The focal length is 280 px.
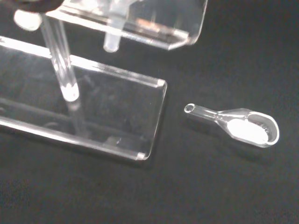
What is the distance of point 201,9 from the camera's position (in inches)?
5.61

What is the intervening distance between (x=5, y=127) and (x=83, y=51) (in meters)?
0.121

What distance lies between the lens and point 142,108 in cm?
31.8

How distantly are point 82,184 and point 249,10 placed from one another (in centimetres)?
31.7

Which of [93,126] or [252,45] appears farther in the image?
[252,45]

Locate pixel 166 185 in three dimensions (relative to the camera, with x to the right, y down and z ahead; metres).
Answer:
(0.015, 0.075, 0.289)

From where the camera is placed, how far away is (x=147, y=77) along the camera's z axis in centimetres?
33.5

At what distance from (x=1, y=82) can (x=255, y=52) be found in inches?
11.98

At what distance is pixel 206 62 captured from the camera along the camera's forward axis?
0.356 meters

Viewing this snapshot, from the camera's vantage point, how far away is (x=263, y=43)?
14.89 inches

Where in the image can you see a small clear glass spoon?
(238,124)

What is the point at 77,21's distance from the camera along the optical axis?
14.3 centimetres

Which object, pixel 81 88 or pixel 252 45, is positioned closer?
pixel 81 88

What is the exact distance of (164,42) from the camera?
0.457ft

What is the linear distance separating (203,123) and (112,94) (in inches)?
4.26

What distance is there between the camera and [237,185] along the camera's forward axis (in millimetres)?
299

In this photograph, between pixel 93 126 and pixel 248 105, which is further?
pixel 248 105

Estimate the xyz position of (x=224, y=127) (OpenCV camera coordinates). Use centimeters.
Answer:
(8.1, 1.6, 31.8)
